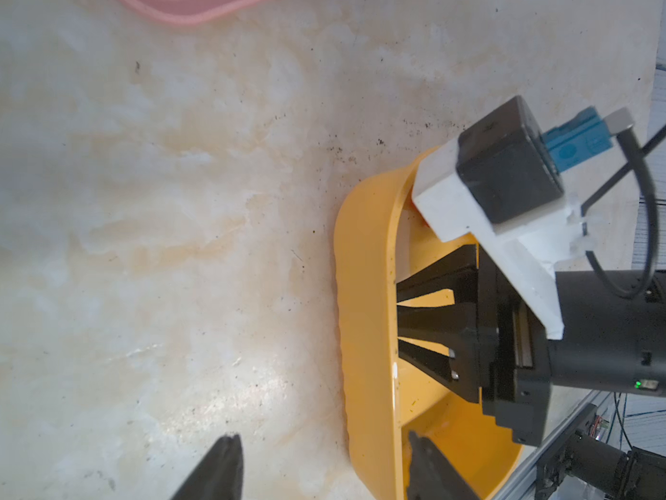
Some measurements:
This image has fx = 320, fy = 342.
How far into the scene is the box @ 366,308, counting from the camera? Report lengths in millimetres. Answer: 176 mm
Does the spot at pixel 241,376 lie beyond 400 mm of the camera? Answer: No
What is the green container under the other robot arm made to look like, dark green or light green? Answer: Neither; the container is yellow-orange.
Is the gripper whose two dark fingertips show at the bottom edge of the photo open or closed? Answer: It is open, with a wide gap between its fingertips.
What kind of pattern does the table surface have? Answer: It has a mottled, marble-like pattern in pale cream and grey tones.
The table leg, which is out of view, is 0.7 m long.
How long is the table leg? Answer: 0.7 m
